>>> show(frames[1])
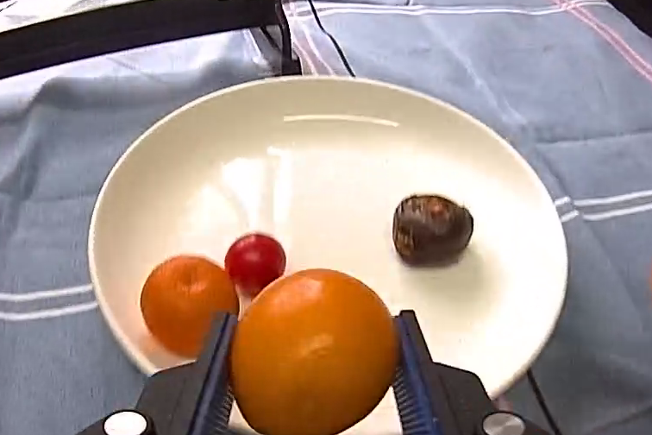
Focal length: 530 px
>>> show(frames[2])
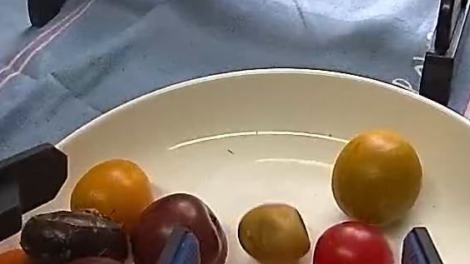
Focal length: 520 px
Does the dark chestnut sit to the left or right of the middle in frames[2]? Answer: left
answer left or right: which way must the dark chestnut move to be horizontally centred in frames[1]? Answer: left
